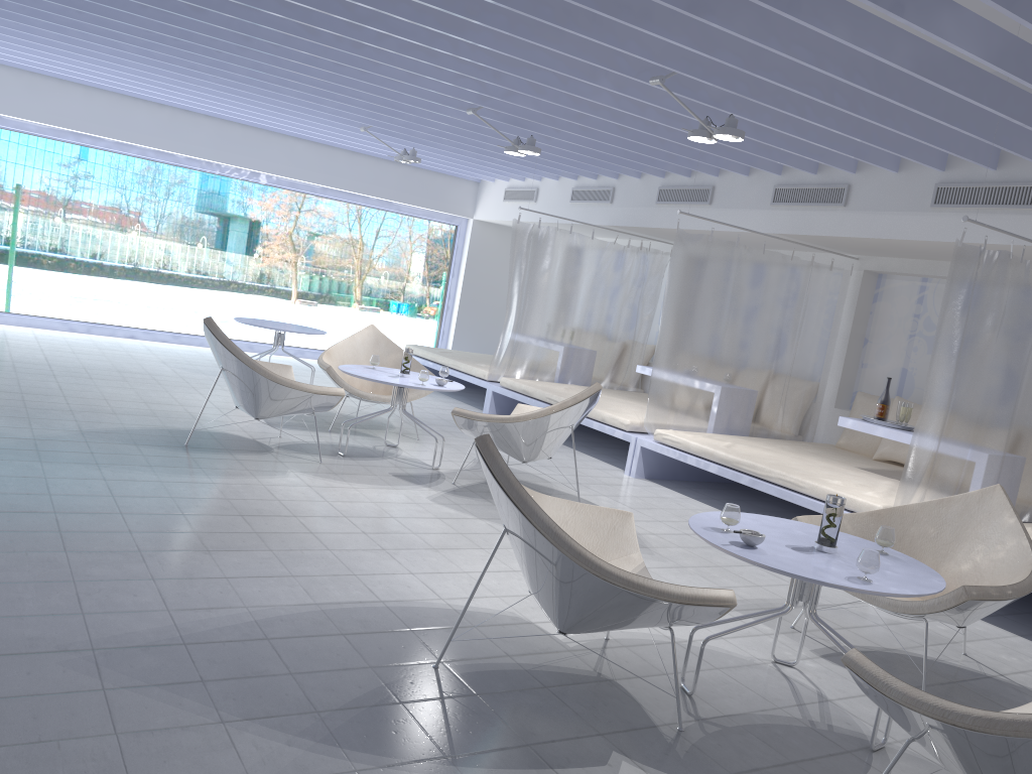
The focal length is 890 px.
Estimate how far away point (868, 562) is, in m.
2.649
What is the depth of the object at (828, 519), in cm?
297.5
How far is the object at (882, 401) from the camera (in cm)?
607.1
